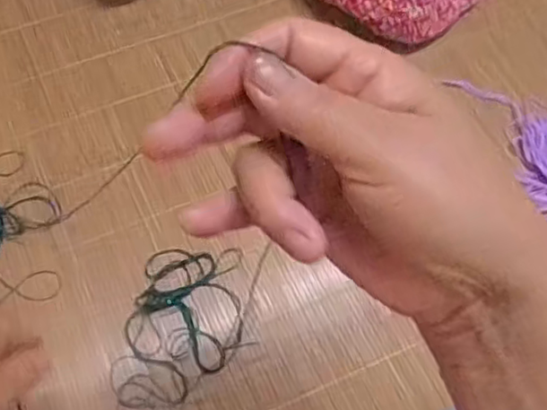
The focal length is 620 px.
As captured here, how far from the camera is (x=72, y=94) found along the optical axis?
58.2 cm

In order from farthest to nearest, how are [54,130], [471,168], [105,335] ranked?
[54,130] > [105,335] > [471,168]

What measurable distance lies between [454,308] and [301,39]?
0.107m

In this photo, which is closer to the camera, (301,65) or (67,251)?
(301,65)

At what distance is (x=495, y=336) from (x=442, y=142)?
69 mm

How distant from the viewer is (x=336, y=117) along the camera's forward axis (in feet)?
0.707

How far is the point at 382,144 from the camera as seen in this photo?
21.2 centimetres

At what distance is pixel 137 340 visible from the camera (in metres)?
0.504

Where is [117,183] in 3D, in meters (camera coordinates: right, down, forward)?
(-0.141, -0.020, 0.551)

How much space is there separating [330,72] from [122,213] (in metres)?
0.351

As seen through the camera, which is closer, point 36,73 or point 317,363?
point 317,363

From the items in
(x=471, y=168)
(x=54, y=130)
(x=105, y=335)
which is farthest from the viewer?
(x=54, y=130)

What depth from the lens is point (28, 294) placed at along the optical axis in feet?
1.661

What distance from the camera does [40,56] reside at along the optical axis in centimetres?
59.6

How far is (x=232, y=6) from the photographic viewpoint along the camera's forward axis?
64.9 centimetres

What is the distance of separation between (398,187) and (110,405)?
360 mm

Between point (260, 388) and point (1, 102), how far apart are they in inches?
13.91

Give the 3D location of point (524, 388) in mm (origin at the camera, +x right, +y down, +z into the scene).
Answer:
(83, 61, 232)

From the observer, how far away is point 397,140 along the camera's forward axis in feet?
0.700

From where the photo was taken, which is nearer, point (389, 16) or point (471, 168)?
point (471, 168)

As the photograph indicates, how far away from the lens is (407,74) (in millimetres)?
224

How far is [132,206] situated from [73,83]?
0.147 m

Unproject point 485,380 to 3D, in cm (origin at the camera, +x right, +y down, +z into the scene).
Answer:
(7.3, 6.1, 23.8)
